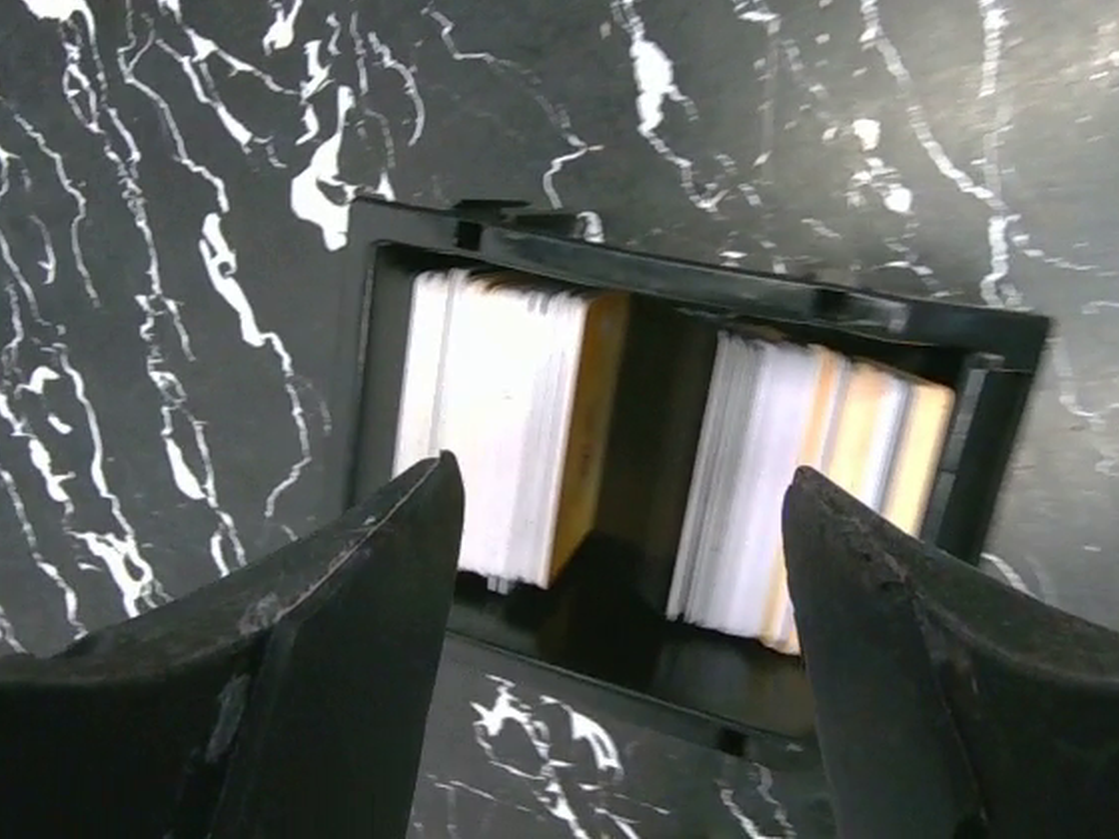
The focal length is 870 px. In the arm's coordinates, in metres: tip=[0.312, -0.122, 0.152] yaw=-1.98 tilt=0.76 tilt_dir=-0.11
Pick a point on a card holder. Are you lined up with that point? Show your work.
Card holder: pixel (678, 678)
Spot straight below the gripper: (711, 380)
Offset right in the image ≈ -0.006 m
Offset up in the image ≈ -0.082 m
Image right, in the arm's axes = (cos(yaw), sin(yaw)) = (cos(-1.98), sin(-1.98)) = (-0.398, -0.917)
Image up, in the arm's axes = (-sin(yaw), cos(yaw)) = (0.917, -0.398)
Move = offset right * image right + offset up * image up = -0.006 * (-0.398, -0.917) + (-0.082) * (0.917, -0.398) = (-0.073, 0.038) m
Target = tip + move = (0.312, -0.122) + (-0.073, 0.038) = (0.239, -0.084) m
Length of the move = sqrt((-0.073)^2 + 0.038^2) = 0.082 m
Lined up (within 0.02 m)? 0.082 >= 0.02, so no
